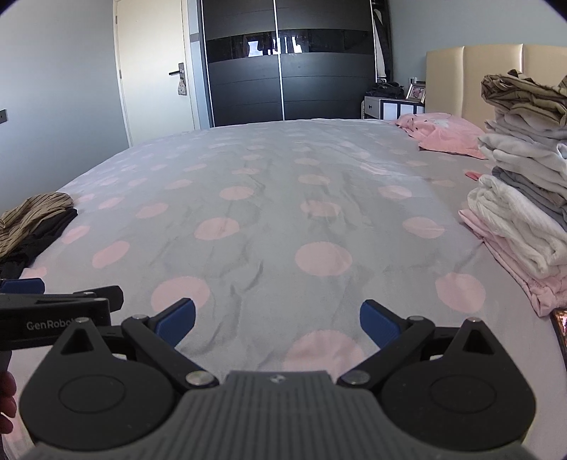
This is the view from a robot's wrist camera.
**Question:** Please tell me the depth of the pink pillow at pixel column 443, row 136 as seen from the camera. I need it in m.
**Answer:** 0.81 m.

**Question:** Please tell me the depth of point column 322, row 360 as seen from the camera. I need it in m.
**Answer:** 0.21 m.

**Question:** Please tell me the depth of point column 186, row 51 as seen from the camera. I need it in m.
**Answer:** 1.88 m.

**Question:** Please tell me the depth of point column 287, row 82 as seen from the camera. I need it in m.
**Answer:** 2.09 m.

**Question:** Please tell me the depth of point column 190, row 59 as seen from the camera. I need it in m.
**Answer:** 1.92 m.

**Question:** Please tell me the depth of point column 325, row 222 as seen from the camera. I need it in m.
**Answer:** 0.40 m.

**Question:** Point column 300, row 13 — depth, in m?
**Answer:** 1.71 m.

**Question:** Give an estimate of the distance between the pink pillow at pixel column 443, row 136 and point column 190, row 59. I need it in m.
**Answer:** 2.22 m.

